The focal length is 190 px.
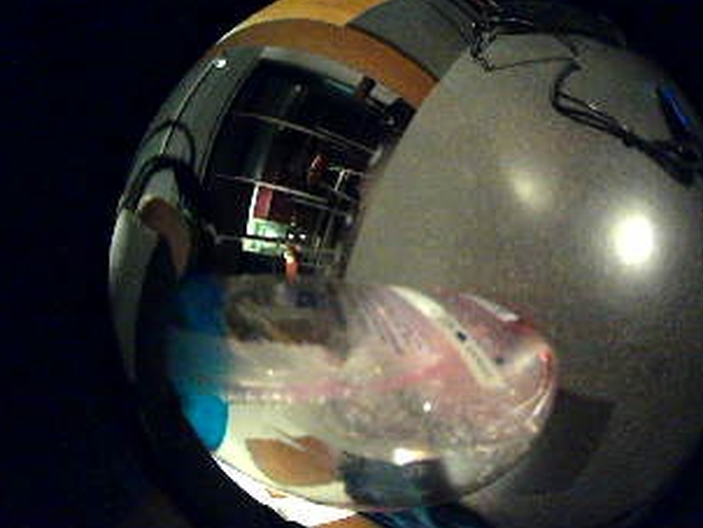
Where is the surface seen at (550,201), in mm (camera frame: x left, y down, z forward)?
(-135, -48, 76)

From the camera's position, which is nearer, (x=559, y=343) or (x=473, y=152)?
(x=559, y=343)

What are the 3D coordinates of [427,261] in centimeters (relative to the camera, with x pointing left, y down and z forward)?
(-7.6, -0.3, 18.2)

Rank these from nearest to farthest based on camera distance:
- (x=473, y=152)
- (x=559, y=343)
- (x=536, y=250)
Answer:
(x=559, y=343), (x=536, y=250), (x=473, y=152)

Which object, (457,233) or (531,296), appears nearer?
(531,296)

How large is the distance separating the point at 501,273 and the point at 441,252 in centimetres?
6.5

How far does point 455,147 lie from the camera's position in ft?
0.536

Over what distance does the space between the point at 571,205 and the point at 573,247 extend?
0.031 metres

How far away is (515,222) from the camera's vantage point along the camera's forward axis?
0.338 feet

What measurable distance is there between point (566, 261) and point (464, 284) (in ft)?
0.285

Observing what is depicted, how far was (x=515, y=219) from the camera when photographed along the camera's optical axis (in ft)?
0.337

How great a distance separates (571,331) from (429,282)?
13.5 centimetres

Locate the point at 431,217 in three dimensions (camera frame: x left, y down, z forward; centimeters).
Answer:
(-8.2, -5.0, 18.3)

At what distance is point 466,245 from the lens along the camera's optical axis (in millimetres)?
142

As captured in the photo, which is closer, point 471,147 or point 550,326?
point 550,326

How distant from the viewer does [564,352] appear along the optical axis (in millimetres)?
56

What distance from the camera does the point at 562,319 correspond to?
0.207ft

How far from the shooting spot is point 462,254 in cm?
14.5

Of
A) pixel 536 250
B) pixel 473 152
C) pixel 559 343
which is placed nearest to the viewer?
pixel 559 343

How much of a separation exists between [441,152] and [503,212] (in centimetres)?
11.7

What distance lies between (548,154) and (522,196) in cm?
4.7

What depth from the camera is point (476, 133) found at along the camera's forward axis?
5.47 inches

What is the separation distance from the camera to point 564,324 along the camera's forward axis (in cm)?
6.1
